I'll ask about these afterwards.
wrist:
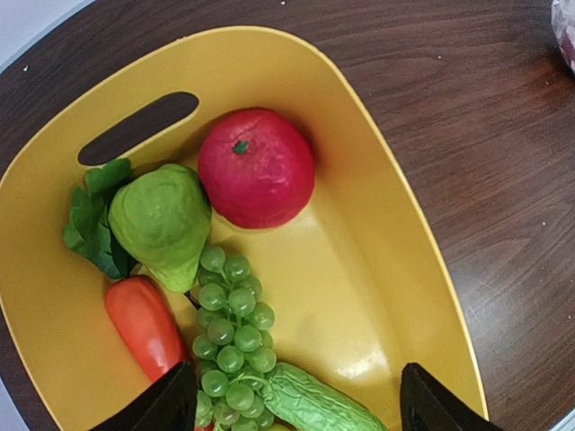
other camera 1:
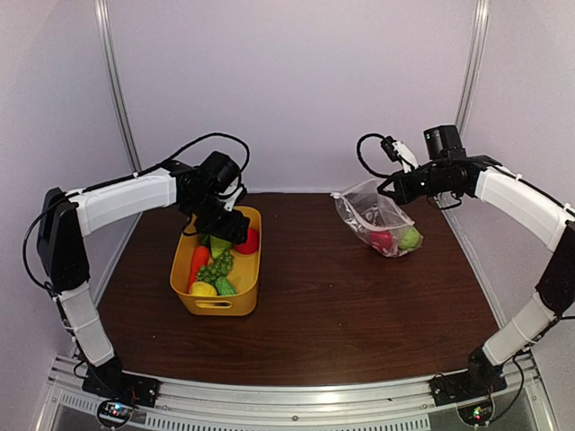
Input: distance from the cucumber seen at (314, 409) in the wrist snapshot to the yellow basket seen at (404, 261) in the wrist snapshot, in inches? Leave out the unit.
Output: 4.9
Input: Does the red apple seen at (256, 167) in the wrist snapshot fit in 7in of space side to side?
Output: Yep
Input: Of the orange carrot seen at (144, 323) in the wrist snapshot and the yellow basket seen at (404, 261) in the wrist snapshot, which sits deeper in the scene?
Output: orange carrot
